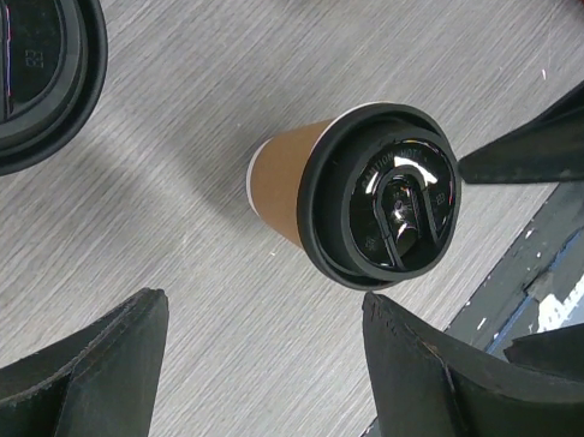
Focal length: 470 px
point [418, 113] depth value (inches):
9
distant one of point [358, 363], point [568, 209]:
point [568, 209]
point [27, 244] vs point [21, 424] nearer camera:
point [21, 424]
measured distance point [27, 244] to point [162, 91] (inches):
4
sensor-to-point [162, 91] distance (inches):
10
3D distance between point [568, 209] and point [358, 363] (inches):
10
depth reading for point [174, 241] (inches):
11
distance between point [418, 113] and point [174, 241] (inches):
6
